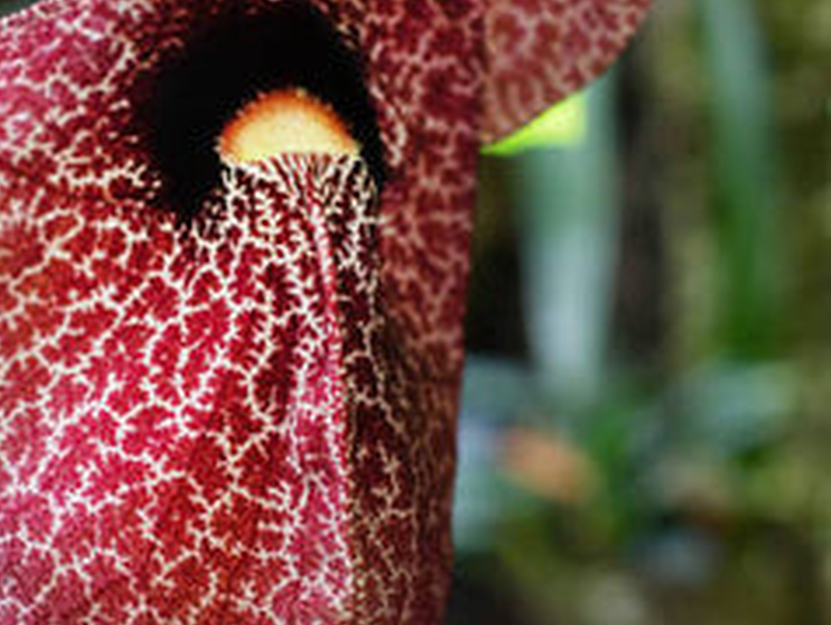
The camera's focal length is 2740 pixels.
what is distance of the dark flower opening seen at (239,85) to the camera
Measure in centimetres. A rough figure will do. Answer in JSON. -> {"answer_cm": 44}
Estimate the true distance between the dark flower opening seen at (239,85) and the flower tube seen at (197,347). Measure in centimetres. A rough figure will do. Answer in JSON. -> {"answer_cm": 4}
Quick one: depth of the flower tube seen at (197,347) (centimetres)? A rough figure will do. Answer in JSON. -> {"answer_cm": 42}
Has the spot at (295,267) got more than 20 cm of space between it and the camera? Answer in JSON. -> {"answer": true}
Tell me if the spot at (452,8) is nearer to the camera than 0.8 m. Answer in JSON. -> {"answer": true}
